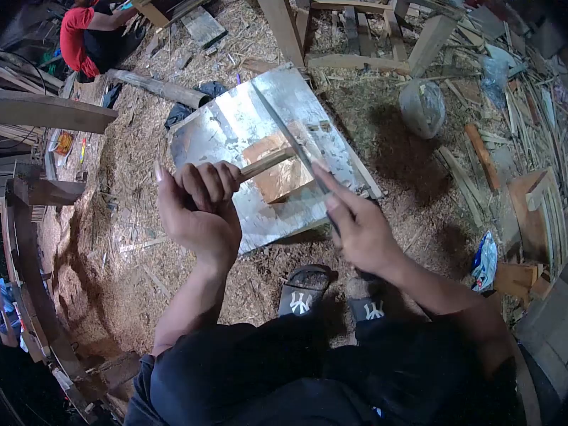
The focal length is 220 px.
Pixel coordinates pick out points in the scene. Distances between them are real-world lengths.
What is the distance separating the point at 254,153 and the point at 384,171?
34.3 cm

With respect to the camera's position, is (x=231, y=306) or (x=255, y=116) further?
(x=231, y=306)

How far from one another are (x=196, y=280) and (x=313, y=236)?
353mm

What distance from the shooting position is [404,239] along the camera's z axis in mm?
500

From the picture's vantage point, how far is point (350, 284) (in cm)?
50.4

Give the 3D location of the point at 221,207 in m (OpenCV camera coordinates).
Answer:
(-0.064, -0.005, 0.218)

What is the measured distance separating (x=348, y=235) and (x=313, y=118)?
23.5 cm

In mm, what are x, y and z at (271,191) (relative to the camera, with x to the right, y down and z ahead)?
(-20, -33, 342)

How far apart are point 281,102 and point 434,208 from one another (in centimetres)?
46.0

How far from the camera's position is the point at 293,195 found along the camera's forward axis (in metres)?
0.375

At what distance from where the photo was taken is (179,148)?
0.403m

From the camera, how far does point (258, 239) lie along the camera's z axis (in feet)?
1.244

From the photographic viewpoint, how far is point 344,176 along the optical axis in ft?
1.193

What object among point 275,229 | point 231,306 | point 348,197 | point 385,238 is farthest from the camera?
point 231,306

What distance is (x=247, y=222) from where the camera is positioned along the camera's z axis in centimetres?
38.3

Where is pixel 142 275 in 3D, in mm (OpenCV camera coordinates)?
(-564, 246, 710)

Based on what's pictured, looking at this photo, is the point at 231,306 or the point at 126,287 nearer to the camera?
the point at 231,306

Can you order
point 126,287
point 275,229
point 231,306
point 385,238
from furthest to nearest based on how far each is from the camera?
point 126,287 > point 231,306 > point 275,229 > point 385,238

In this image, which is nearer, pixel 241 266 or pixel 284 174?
pixel 284 174

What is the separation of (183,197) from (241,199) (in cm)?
19.4

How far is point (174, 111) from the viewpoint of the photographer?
24.64 inches

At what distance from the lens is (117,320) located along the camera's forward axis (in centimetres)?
71.5

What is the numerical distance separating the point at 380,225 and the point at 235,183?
17.6 cm
